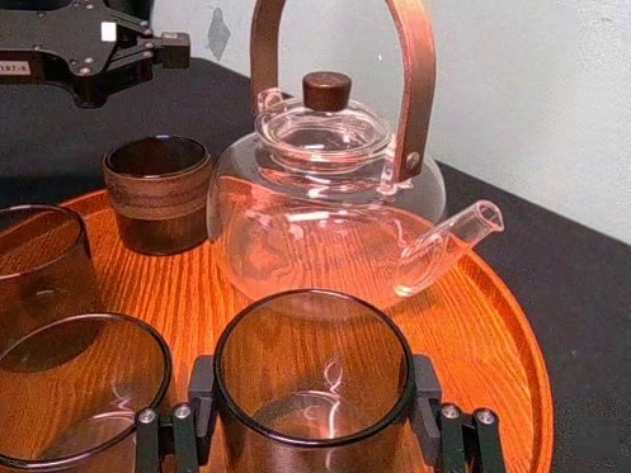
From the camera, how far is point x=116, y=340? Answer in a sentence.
From where the picture was taken, point x=116, y=340 is about 0.201m away.
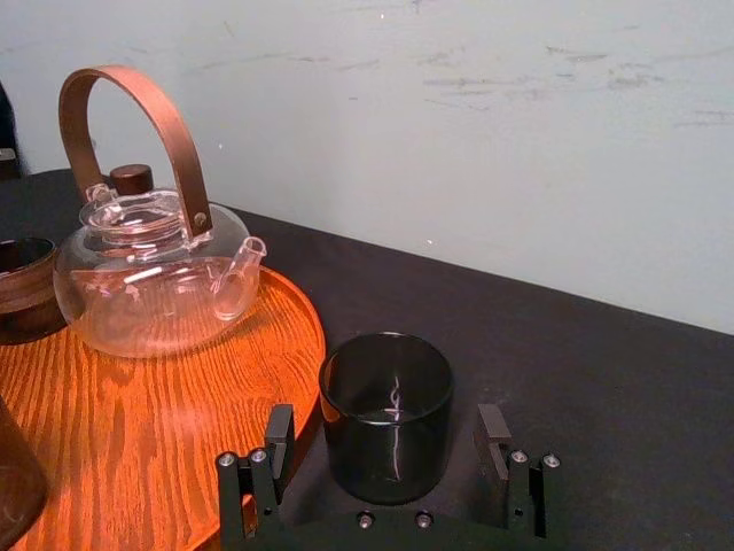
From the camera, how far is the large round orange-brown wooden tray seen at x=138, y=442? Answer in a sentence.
From where the picture was taken, the large round orange-brown wooden tray seen at x=138, y=442 is about 0.259m away.
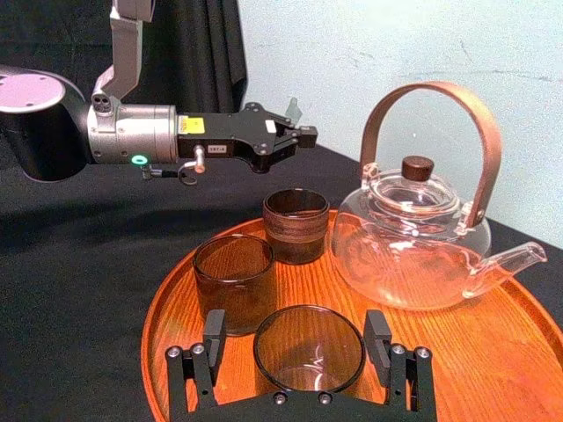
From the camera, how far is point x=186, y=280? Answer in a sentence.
From where the picture was taken, point x=186, y=280 is about 0.347m away.
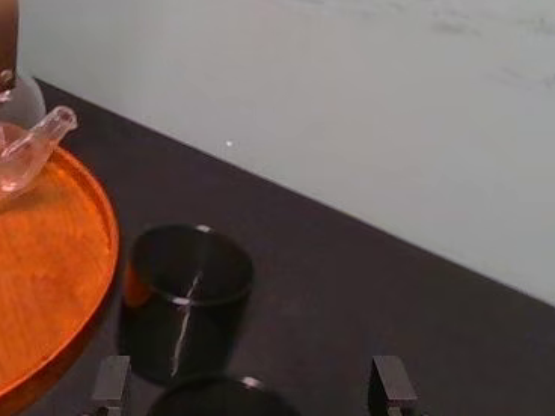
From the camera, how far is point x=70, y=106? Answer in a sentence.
From where the picture was taken, point x=70, y=106 is about 0.557m away.
